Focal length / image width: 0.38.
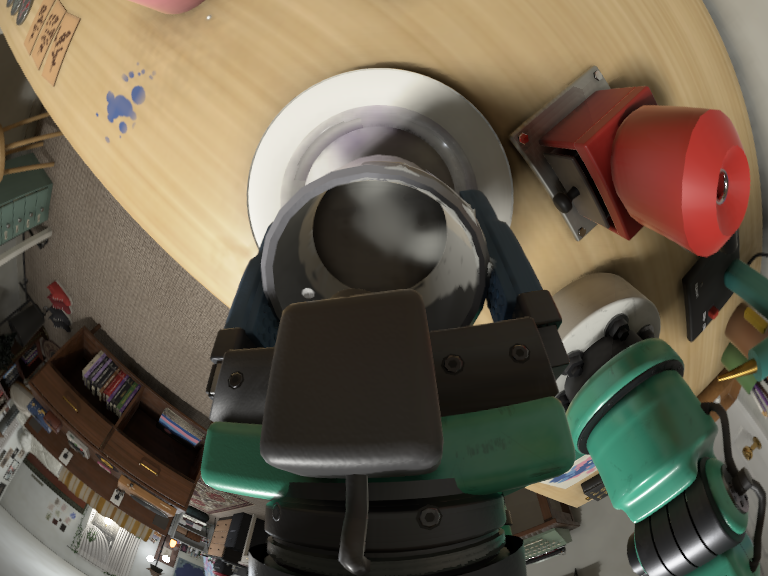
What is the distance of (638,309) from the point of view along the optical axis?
173 millimetres

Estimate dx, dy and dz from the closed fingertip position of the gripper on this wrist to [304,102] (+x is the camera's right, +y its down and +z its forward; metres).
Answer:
(-0.042, -0.077, 0.018)

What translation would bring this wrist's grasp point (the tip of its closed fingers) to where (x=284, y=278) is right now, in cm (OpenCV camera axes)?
(-3.1, 2.7, -2.6)

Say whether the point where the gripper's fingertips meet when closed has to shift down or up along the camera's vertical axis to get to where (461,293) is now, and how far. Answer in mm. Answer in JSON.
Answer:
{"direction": "down", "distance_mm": 32}

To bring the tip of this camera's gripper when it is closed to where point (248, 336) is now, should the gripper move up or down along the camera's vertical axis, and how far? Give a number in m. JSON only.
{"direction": "down", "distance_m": 0.045}

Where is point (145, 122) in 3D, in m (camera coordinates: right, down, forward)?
(-0.190, -0.132, 0.153)

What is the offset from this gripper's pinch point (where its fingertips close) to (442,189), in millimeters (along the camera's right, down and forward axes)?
(19, 4, -50)

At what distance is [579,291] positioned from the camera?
0.656ft

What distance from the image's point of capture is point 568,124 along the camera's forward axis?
0.139 m

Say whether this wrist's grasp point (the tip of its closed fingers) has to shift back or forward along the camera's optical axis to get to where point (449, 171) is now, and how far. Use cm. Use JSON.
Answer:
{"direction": "forward", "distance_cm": 4.9}

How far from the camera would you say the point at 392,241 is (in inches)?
5.36

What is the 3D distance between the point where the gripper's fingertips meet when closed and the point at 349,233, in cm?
1.7

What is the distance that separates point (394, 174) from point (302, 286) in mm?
62

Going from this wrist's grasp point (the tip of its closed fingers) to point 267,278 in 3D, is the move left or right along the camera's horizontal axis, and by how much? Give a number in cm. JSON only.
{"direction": "left", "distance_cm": 3.3}

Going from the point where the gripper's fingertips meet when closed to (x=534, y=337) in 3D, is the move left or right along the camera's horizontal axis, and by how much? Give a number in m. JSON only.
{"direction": "right", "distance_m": 0.036}

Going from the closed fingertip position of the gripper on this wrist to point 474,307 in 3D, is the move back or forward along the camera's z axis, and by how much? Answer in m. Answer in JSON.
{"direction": "back", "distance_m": 0.033}

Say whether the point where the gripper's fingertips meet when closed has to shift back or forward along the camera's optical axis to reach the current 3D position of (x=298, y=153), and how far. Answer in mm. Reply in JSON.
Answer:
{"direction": "forward", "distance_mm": 36}

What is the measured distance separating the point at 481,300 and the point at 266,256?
0.067m

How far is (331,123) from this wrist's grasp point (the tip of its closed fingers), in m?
0.077

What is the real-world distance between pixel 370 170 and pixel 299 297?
0.057m
